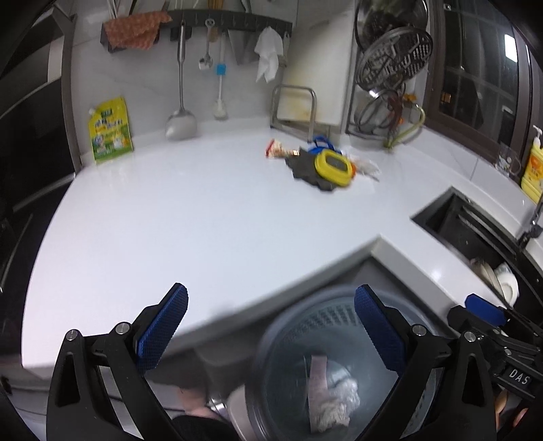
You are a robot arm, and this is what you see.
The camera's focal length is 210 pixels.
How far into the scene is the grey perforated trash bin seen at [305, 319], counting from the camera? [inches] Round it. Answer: 10 inches
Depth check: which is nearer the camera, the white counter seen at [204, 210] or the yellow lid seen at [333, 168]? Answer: The white counter
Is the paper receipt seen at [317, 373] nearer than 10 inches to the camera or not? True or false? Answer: False
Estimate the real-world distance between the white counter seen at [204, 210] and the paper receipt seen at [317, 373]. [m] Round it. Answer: 0.39 meters
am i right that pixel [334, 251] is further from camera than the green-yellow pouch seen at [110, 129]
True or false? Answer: False
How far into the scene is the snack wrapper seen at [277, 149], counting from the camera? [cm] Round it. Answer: 43 centimeters
